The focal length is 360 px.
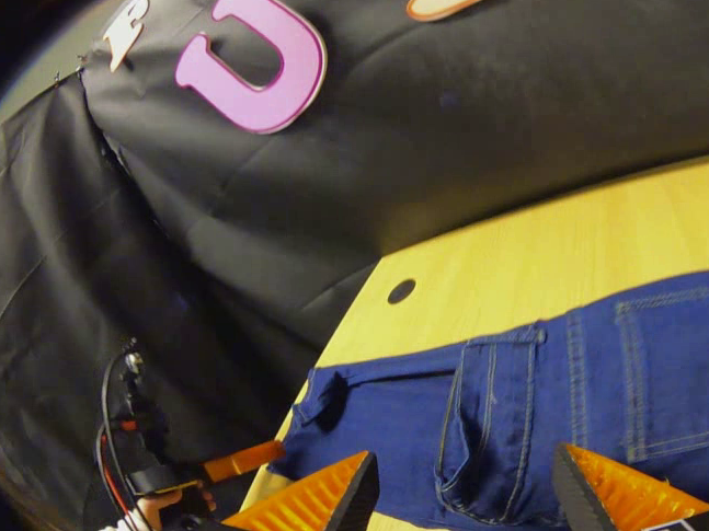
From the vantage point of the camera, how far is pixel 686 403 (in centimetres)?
11.7

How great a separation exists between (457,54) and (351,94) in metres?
0.162

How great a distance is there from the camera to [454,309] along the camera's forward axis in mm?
435

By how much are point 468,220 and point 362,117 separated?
25.5 cm

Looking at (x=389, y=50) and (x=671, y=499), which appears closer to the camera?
(x=671, y=499)

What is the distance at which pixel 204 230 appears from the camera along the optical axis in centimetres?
80.4

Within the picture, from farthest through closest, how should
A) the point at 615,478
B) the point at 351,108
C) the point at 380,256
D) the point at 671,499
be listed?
the point at 380,256 > the point at 351,108 > the point at 615,478 > the point at 671,499

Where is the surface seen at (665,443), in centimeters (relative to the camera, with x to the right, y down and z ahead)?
(16.2, 11.0, 11.0)

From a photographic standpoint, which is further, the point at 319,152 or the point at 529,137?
the point at 319,152

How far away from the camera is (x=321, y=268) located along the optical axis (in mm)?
773

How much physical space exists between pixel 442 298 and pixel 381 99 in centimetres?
33.2

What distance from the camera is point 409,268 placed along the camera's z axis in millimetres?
598

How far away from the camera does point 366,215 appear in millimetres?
620

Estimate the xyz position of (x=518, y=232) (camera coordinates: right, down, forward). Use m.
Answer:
(0.231, -0.058, 0.463)

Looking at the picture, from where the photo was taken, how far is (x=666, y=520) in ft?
0.140

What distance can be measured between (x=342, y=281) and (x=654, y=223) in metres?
0.617

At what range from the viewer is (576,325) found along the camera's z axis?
0.233m

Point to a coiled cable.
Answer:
[105,476]
